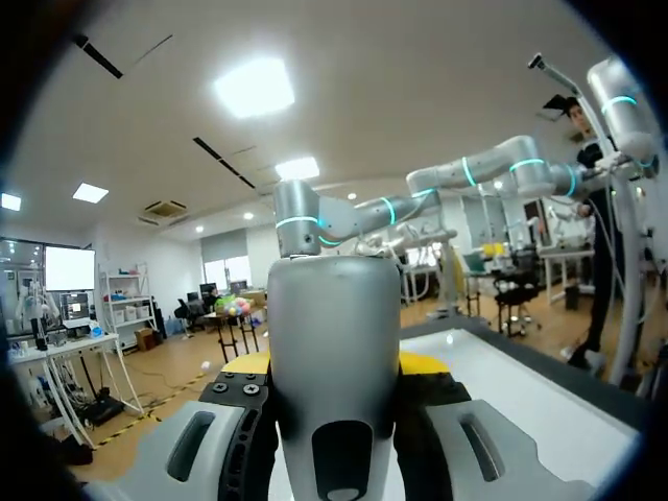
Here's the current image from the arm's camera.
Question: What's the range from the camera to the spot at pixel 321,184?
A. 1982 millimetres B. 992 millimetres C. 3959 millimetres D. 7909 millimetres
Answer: C. 3959 millimetres

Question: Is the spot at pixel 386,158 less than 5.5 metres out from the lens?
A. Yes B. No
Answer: A. Yes

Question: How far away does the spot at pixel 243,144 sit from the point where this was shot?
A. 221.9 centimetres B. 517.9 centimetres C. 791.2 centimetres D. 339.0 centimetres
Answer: A. 221.9 centimetres

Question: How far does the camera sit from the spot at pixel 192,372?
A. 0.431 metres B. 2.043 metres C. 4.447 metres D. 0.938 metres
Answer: B. 2.043 metres

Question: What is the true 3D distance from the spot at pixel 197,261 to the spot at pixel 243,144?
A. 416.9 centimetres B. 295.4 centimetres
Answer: A. 416.9 centimetres

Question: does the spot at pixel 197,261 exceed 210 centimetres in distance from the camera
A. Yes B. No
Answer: A. Yes

